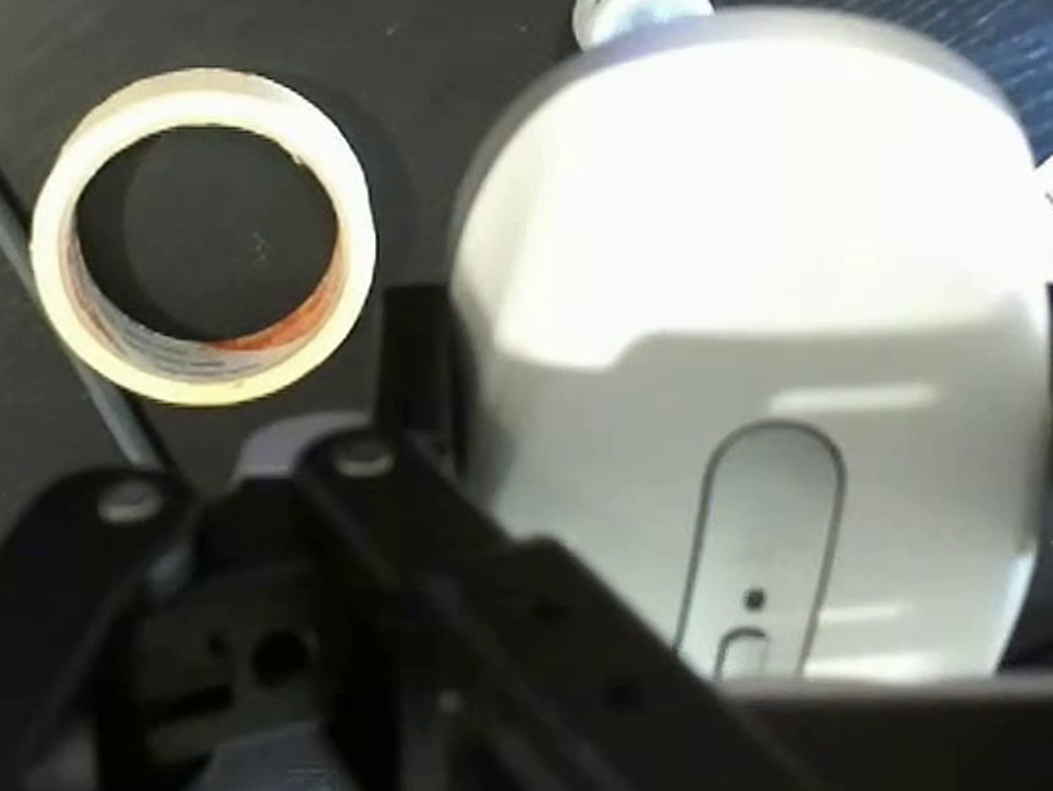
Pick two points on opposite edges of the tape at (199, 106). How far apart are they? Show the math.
Actual size ≈ 9.8 cm
Edges: (131, 390), (282, 86)
Apparent size = √((282 − 131)² + (390 − 86)²) = 339 px
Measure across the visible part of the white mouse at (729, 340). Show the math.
Actual size ≈ 6.0 cm
Edges: (455, 337), (1049, 345)
Apparent size = √((1049 − 455)² + (345 − 337)²) = 594 px
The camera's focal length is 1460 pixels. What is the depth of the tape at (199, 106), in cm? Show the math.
Distance = focal length × actual size ÷ apparent size = 1460 × 9.8 ÷ 339 = 42.2 cm
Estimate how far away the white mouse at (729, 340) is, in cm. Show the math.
Distance = focal length × actual size ÷ apparent size = 1460 × 6.0 ÷ 594 = 14.7 cm
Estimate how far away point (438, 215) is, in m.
0.430
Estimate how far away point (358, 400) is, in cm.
45.1
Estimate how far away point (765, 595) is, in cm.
14.7
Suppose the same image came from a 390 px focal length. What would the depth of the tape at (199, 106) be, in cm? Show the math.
Distance = focal length × actual size ÷ apparent size = 390 × 9.8 ÷ 339 = 11.3 cm
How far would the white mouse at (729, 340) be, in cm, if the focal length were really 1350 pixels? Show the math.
Distance = focal length × actual size ÷ apparent size = 1350 × 6.0 ÷ 594 = 13.6 cm
